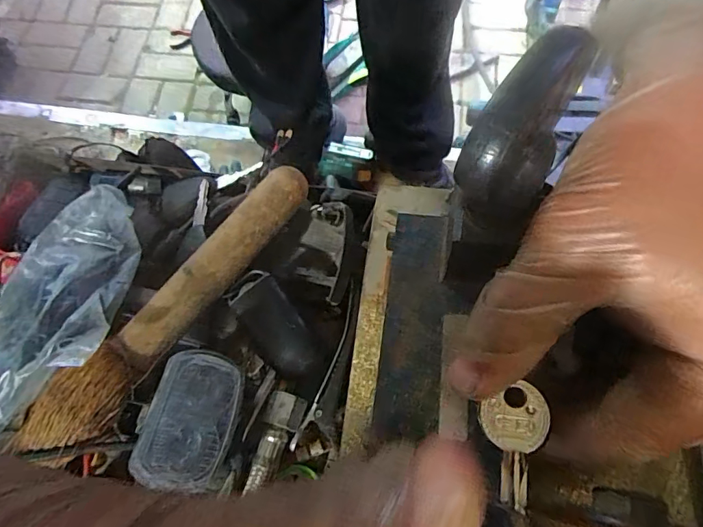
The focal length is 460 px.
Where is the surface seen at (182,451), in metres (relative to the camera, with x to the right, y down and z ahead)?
(-0.073, 0.081, 0.201)

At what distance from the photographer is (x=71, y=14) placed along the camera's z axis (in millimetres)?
1491

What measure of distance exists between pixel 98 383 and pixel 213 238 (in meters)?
0.085

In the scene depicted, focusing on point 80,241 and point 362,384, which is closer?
point 362,384

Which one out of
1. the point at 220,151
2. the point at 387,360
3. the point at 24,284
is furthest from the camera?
the point at 220,151

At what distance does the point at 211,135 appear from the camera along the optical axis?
38.43 inches

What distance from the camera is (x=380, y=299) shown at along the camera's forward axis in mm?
233

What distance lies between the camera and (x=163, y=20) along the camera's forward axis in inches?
57.47

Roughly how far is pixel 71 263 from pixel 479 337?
20.7cm

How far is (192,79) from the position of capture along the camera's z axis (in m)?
1.378

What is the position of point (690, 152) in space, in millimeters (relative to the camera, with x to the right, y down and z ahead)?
(76, -25, 100)

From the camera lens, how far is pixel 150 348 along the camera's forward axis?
22.7 centimetres

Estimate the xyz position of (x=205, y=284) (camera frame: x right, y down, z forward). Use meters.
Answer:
(-0.073, 0.011, 0.234)

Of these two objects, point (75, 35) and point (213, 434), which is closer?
point (213, 434)

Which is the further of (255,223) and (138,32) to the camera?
(138,32)

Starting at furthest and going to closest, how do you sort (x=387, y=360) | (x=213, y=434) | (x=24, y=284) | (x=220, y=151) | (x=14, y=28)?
(x=14, y=28)
(x=220, y=151)
(x=24, y=284)
(x=213, y=434)
(x=387, y=360)

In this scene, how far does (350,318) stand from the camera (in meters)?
0.260

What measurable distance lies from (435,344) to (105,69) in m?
1.567

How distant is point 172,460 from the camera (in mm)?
198

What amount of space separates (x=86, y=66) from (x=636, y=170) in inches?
65.44

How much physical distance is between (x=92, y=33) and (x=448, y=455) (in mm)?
1786

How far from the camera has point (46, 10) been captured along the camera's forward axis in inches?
58.43

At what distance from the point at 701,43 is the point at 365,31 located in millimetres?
645
